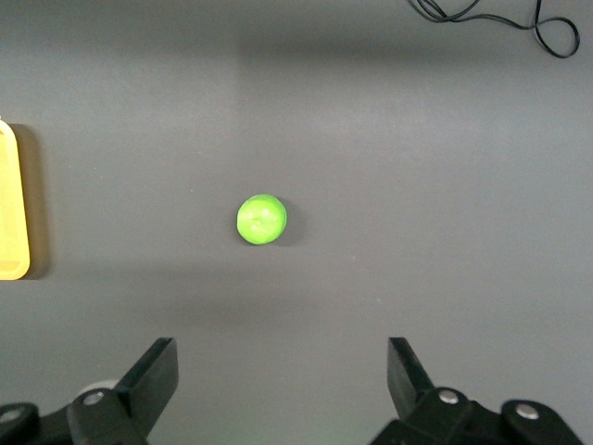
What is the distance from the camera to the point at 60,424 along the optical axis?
0.333 feet

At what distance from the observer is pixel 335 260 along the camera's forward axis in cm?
60.9

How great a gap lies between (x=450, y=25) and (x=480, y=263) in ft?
1.26

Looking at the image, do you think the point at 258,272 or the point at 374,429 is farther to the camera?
the point at 374,429

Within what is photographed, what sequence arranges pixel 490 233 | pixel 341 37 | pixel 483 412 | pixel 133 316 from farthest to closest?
pixel 133 316
pixel 490 233
pixel 341 37
pixel 483 412

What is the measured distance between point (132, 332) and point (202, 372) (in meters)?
0.14

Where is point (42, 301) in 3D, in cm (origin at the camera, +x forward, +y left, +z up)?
(63.7, 46.1, -14.0)

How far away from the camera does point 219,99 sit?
0.57 metres

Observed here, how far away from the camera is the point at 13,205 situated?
0.61m

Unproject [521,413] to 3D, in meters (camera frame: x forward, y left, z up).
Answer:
(0.096, -0.060, -0.051)

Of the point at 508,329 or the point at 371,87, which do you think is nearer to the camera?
the point at 371,87

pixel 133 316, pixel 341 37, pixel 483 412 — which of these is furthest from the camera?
pixel 133 316

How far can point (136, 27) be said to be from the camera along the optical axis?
56.0 cm

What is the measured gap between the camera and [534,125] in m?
0.56

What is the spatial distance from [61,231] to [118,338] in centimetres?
21.4

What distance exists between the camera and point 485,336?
2.042 ft

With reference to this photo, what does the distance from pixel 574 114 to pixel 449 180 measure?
21.5 centimetres

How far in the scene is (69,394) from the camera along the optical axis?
66.4 cm

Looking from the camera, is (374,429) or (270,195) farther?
(374,429)

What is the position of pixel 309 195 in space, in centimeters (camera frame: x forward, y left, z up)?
(59.3, -1.7, 4.7)

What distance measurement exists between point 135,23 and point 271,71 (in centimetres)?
22.7

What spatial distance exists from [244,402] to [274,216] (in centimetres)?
36.6

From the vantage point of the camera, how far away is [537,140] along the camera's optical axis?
56.8cm
